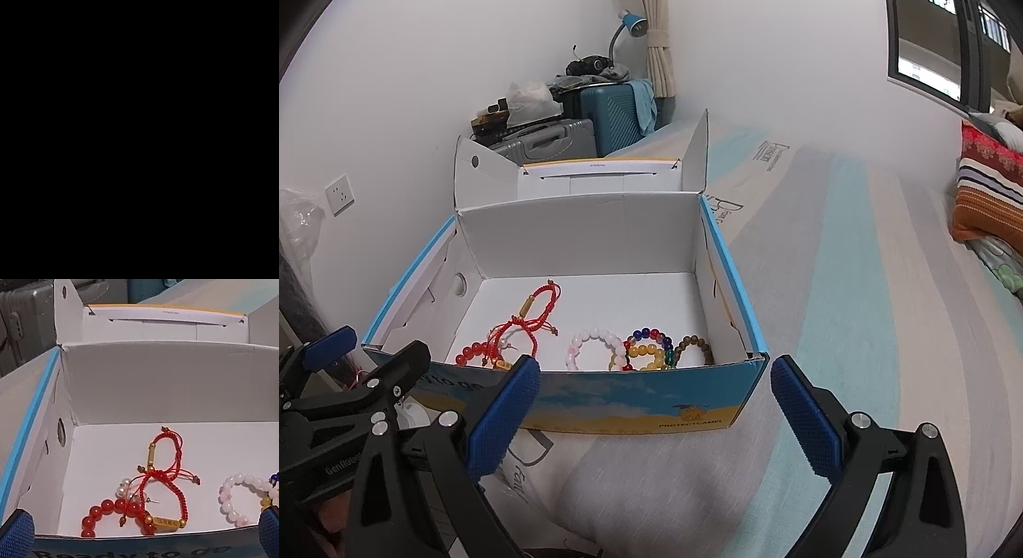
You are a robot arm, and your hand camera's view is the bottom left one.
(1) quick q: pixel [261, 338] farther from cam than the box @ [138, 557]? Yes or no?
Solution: yes
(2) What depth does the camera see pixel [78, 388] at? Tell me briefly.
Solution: The estimated depth of pixel [78, 388] from the camera is 13.7in.
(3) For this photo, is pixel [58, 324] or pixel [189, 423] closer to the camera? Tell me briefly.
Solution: Of pixel [58, 324] and pixel [189, 423], nearest the camera position is pixel [58, 324].
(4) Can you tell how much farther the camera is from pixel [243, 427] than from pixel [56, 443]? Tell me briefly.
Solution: Along the optical axis, pixel [243, 427] is offset behind pixel [56, 443] by 3.5in.
